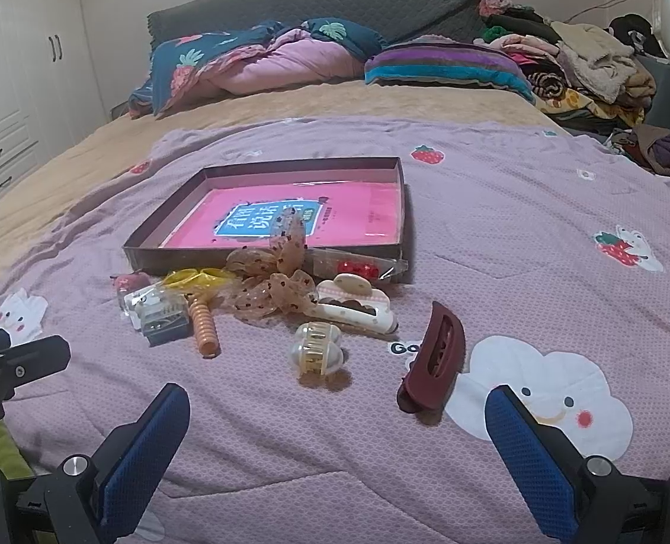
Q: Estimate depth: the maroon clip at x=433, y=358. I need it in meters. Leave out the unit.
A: 0.249
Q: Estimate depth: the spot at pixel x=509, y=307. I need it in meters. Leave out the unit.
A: 0.288
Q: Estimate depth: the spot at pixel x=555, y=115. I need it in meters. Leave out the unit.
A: 1.349
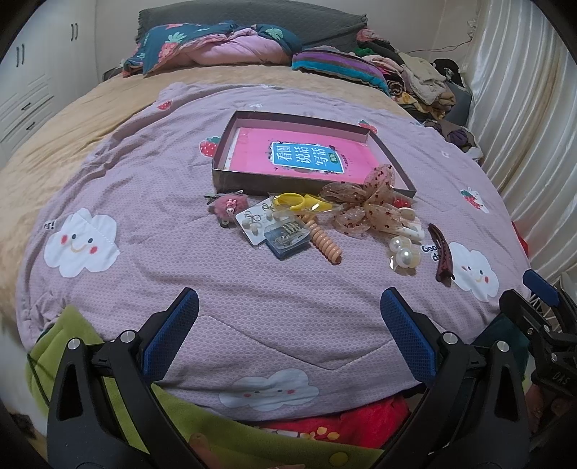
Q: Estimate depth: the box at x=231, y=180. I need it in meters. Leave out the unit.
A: 0.271
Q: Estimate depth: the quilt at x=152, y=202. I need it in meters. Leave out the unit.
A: 0.257
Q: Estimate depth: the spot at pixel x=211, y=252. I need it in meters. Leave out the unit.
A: 0.228
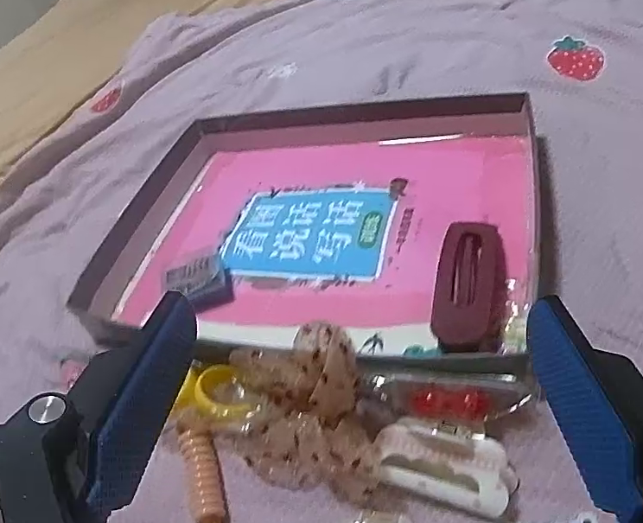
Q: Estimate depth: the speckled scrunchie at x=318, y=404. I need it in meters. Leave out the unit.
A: 0.241
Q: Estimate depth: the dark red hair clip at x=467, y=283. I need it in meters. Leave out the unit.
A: 0.295
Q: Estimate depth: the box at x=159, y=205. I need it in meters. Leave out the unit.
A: 0.440
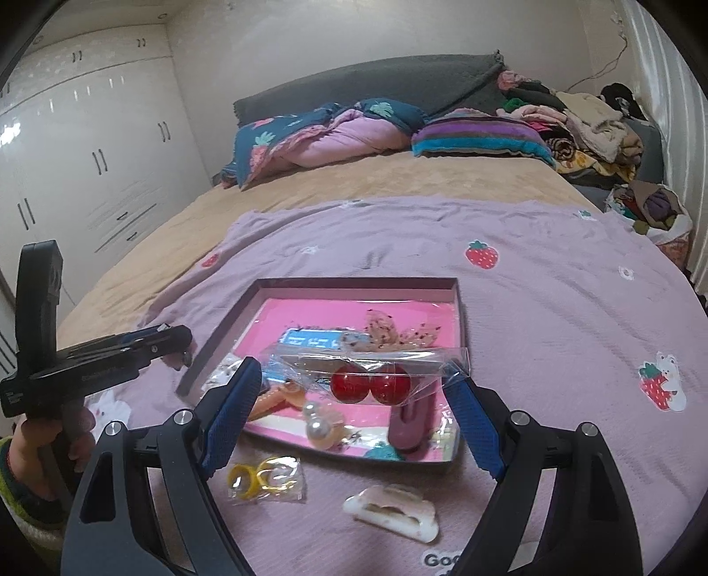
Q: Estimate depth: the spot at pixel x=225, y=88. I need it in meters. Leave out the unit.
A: 1.812
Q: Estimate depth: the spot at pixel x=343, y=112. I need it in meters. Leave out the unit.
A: 1.168
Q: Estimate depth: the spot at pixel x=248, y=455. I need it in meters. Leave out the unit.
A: 0.224
